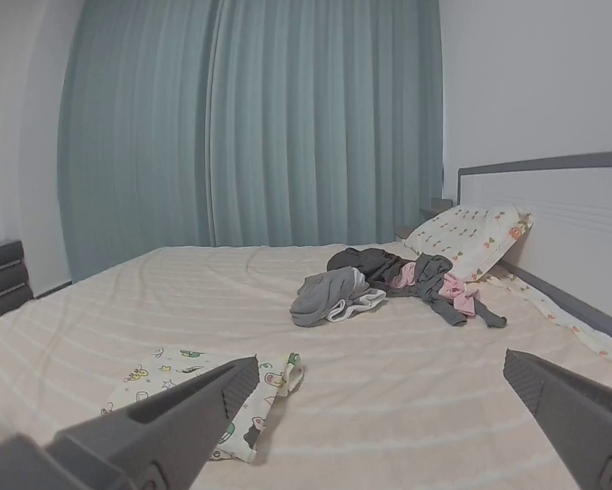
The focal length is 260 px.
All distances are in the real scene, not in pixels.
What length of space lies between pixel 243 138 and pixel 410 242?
1.33 metres

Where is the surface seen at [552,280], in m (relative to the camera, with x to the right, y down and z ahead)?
(0.784, 0.131, 0.602)

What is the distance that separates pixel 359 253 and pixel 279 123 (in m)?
1.23

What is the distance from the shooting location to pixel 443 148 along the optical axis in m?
1.62

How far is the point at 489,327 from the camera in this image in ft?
1.75

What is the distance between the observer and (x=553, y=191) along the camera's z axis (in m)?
0.57

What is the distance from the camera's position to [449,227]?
110.9 centimetres

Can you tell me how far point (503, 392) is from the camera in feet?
1.09

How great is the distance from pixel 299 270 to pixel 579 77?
1245 mm

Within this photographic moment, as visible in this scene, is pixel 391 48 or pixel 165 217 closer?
pixel 391 48

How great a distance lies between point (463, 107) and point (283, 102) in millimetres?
1194

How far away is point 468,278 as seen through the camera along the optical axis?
79.7 centimetres

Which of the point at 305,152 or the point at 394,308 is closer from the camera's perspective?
the point at 394,308

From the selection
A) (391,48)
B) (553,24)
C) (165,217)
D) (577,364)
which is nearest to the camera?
(577,364)

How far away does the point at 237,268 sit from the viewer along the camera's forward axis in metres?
1.22

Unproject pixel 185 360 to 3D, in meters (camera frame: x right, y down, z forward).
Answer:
(-0.250, 0.227, 0.503)

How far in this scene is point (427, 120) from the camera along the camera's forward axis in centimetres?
161.4

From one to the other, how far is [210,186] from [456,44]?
1936mm

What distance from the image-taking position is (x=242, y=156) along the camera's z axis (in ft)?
5.92

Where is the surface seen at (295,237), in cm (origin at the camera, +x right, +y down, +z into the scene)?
(-7.8, -4.9, 187.8)

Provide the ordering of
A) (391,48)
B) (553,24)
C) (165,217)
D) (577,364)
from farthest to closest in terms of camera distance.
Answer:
(165,217) → (391,48) → (553,24) → (577,364)

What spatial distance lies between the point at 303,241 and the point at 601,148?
5.603ft

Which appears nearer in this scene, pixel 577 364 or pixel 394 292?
pixel 577 364
